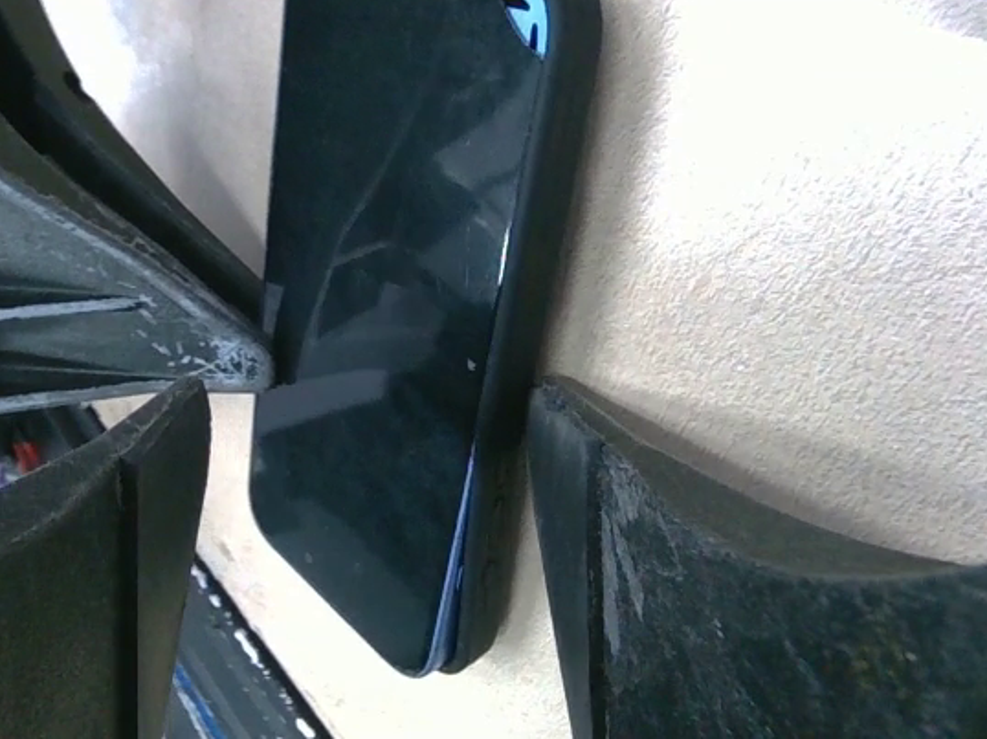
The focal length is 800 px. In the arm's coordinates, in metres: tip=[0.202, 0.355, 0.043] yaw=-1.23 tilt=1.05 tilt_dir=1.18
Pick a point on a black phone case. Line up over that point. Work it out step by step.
Black phone case: pixel (556, 132)
Going straight down, the gripper lands at: (407, 381)
Error right in the image ≈ 0.028 m
Error up in the image ≈ 0.048 m
Image right, in the arm's axes = (cos(yaw), sin(yaw)) = (cos(-1.23), sin(-1.23)) = (0.334, -0.942)
Image up, in the arm's axes = (-sin(yaw), cos(yaw)) = (0.942, 0.334)
Move = error right × image right + error up × image up = 0.028 × (0.334, -0.942) + 0.048 × (0.942, 0.334) = (0.055, -0.010) m
New position = tip + move = (0.202, 0.355) + (0.055, -0.010) = (0.257, 0.345) m
Length of the move = √(0.055² + (-0.010)²) = 0.056 m
Already lined up (within 0.02 m)? 0.056 ≥ 0.02, so no
